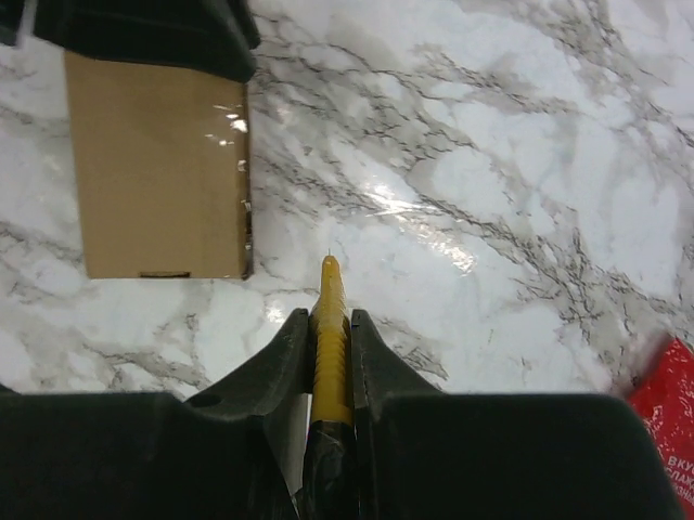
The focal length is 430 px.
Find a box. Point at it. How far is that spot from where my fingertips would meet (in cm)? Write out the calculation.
Where the fingertips would meet: at (332, 318), depth ≈ 14.9 cm
Box: at (159, 132), depth ≈ 23.9 cm
Forward = object depth - fingertip depth = 23.9 - 14.9 = 9.0 cm
Right of the fingertips ≈ -10.1 cm
Down from the fingertips ≈ -9.3 cm
Total distance = sqrt(forward^2 + right^2 + down^2) = sqrt(9.0^2 + (-10.1)^2 + (-9.3)^2) = 16.4 cm
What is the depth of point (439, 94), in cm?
30.1
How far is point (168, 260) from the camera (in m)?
0.253
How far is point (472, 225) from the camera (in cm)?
32.2
